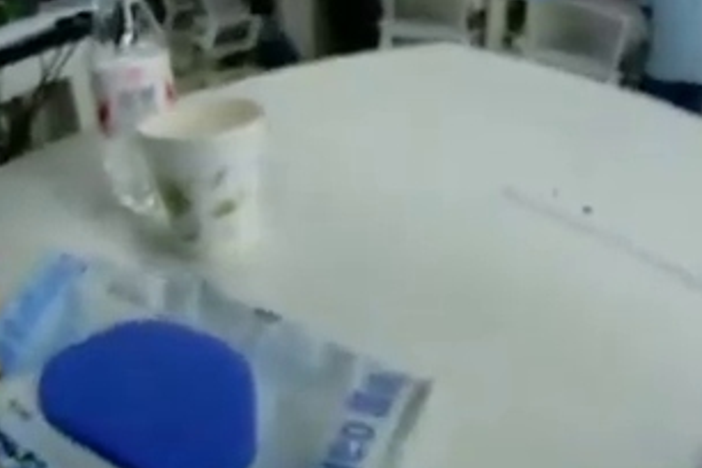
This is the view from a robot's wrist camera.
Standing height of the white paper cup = 79 millimetres
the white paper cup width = 58 millimetres
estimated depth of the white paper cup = 236 millimetres
